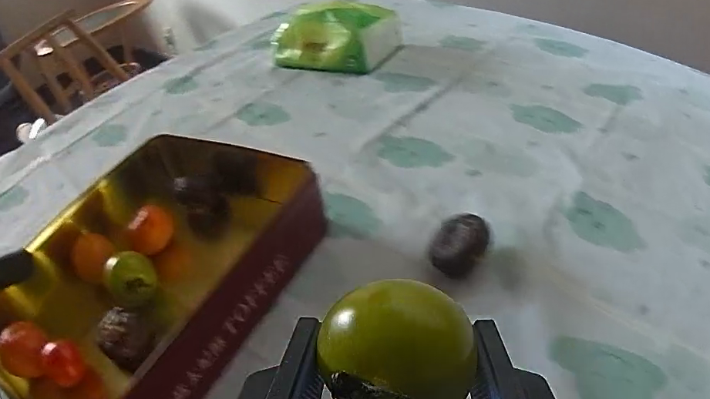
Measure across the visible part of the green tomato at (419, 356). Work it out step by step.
Actual span ≈ 3.7 cm
Edges: (317, 356), (476, 356)
Span in pixels = 476 - 317 = 159 px
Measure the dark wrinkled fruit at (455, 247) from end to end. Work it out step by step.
Actual span ≈ 4.0 cm
Edges: (439, 270), (479, 217)
Span in pixels = √((479 - 439)² + (270 - 217)²) = 66 px
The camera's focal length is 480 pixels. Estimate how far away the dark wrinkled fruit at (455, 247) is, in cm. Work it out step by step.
Depth = focal length · actual span / span in pixels = 480 · 4.0 / 66 = 29.1 cm
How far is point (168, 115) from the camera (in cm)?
50.6
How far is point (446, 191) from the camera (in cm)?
35.4
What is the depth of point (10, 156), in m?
0.498
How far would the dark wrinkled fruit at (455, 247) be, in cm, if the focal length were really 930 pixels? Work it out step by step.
Depth = focal length · actual span / span in pixels = 930 · 4.0 / 66 = 56.4 cm
